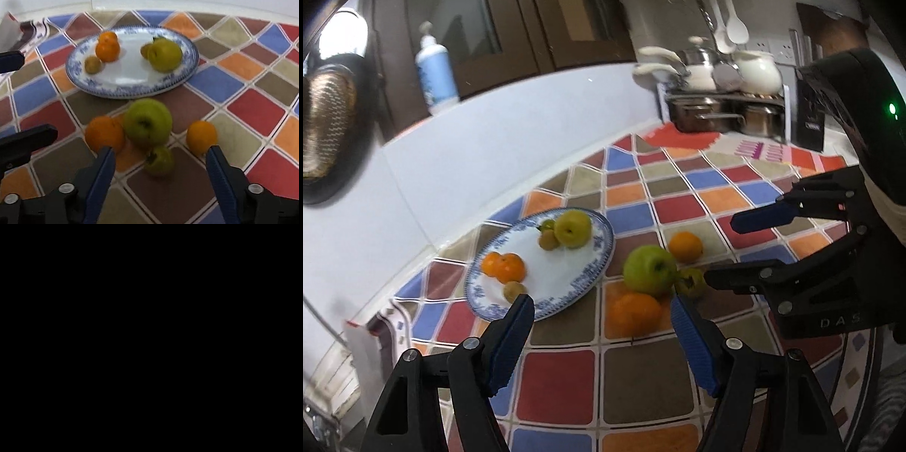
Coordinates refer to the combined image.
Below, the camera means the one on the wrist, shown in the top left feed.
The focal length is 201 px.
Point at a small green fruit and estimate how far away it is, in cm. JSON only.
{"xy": [159, 160], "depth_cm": 17.1}
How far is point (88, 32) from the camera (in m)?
0.413
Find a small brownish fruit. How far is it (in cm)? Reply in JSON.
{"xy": [92, 64], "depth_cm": 28.8}
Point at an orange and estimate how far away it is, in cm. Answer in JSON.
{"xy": [105, 134], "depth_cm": 18.1}
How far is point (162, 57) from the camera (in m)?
0.279
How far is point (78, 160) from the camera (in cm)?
19.3
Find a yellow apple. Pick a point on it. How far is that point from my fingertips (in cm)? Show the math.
Where the fingertips would meet: at (162, 150), depth ≈ 12.9 cm
Yellow apple: at (165, 54), depth ≈ 27.7 cm
Forward = object depth - fingertip depth = 27.7 - 12.9 = 14.8 cm
Right of the fingertips ≈ 0.6 cm
Down from the fingertips ≈ -9.3 cm
Straight-line distance = sqrt(forward^2 + right^2 + down^2) = sqrt(14.8^2 + 0.6^2 + (-9.3)^2) = 17.5 cm
